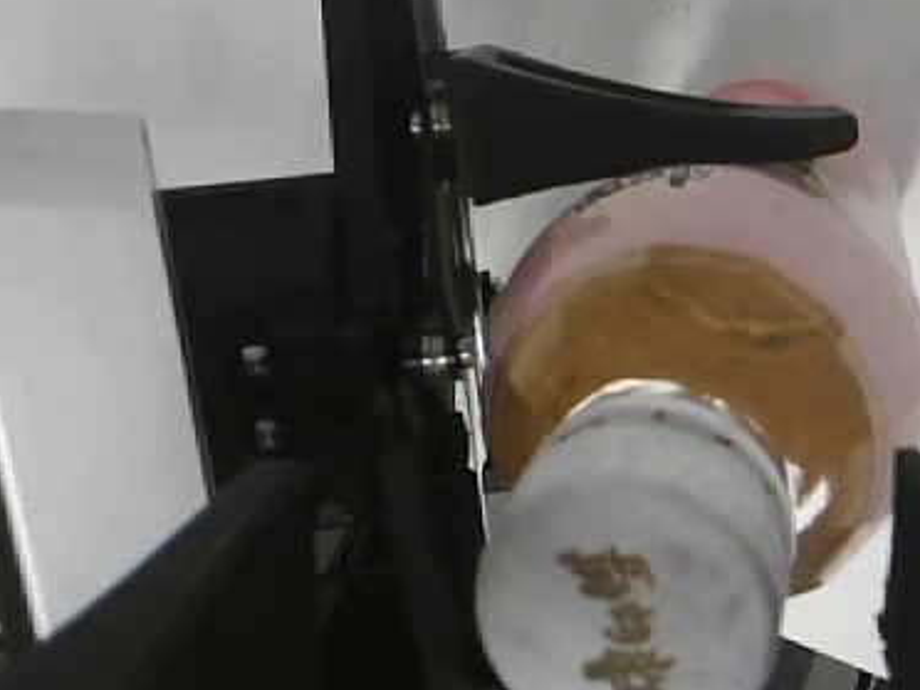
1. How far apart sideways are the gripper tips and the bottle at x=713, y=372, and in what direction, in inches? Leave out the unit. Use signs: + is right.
+0.5
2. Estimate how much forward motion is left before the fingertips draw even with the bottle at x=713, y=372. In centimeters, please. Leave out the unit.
2.2
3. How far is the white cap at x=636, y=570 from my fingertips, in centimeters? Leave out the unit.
1.2
